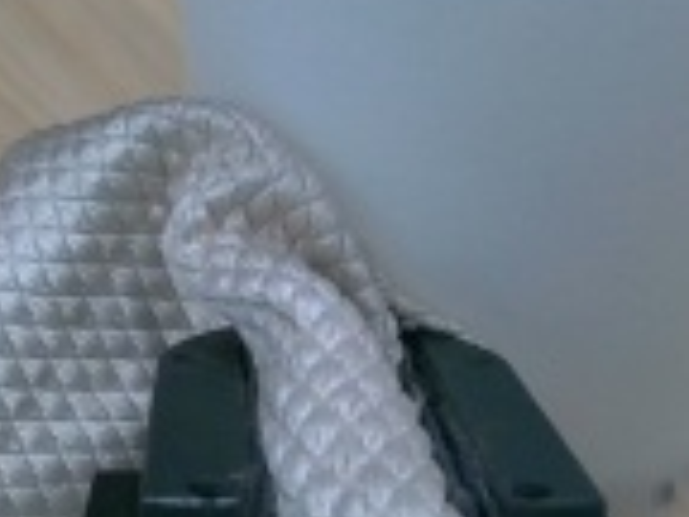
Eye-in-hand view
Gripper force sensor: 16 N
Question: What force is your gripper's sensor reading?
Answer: 16 N

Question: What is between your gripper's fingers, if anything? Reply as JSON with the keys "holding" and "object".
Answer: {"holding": true, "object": "silvery quilted fabric"}

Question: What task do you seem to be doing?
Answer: Picking up or moving a cloth item

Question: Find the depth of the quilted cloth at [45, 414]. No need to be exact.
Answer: Estimated at 95mm.

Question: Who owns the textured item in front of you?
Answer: I can't tell from the photo who owns it.

